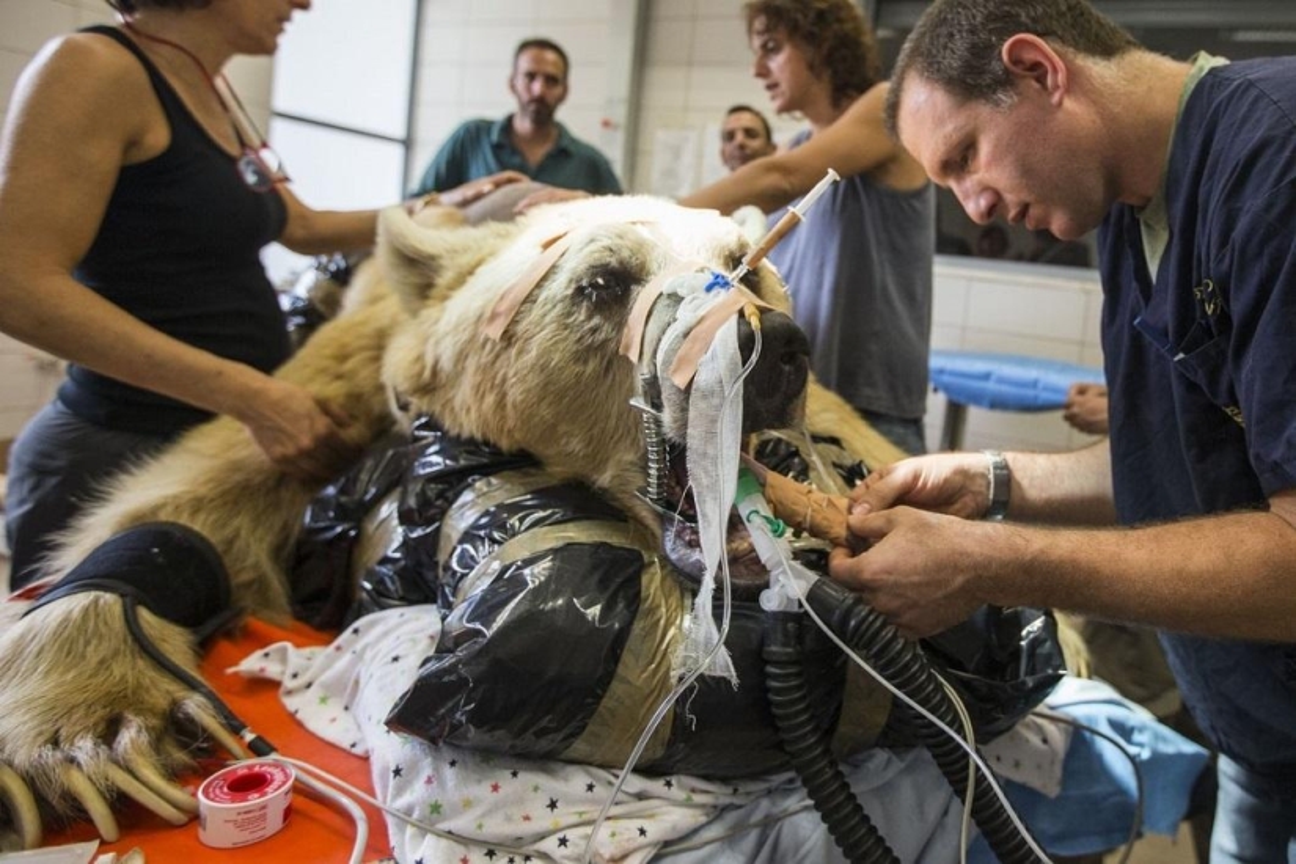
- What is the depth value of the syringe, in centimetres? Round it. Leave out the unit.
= 111
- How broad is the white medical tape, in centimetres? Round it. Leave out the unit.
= 9
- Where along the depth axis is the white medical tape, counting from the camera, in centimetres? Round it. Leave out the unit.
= 102
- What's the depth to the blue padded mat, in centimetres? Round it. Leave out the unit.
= 312
